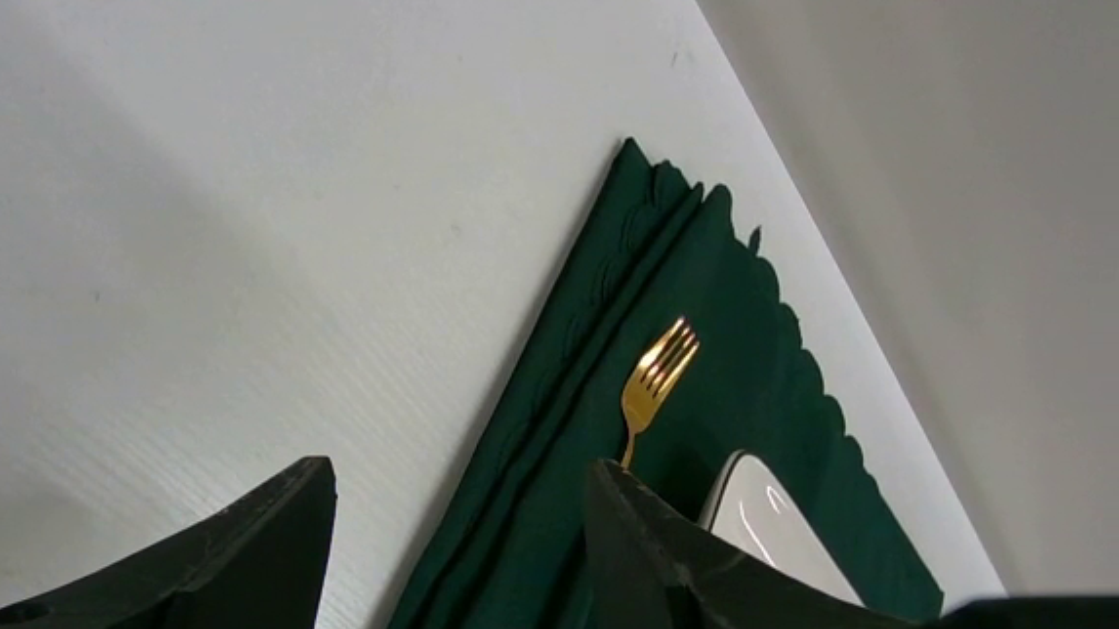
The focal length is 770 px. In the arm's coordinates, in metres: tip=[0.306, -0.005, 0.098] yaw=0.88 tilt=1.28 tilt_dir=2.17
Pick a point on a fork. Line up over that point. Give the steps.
Fork: pixel (657, 372)
Going straight down, the gripper lands at: (250, 516)
Error right in the image ≈ 0.189 m
Error up in the image ≈ 0.081 m
Image right, in the arm's axes = (cos(yaw), sin(yaw)) = (cos(0.88), sin(0.88)) = (0.637, 0.771)
Image up, in the arm's axes = (-sin(yaw), cos(yaw)) = (-0.771, 0.637)
Move = error right × image right + error up × image up = 0.189 × (0.637, 0.771) + 0.081 × (-0.771, 0.637) = (0.058, 0.197) m
Target = tip + move = (0.306, -0.005) + (0.058, 0.197) = (0.364, 0.192) m
Distance to move = √(0.058² + 0.197²) = 0.205 m
Lined up before moving (within 0.02 m)? 0.205 ≥ 0.02, so no
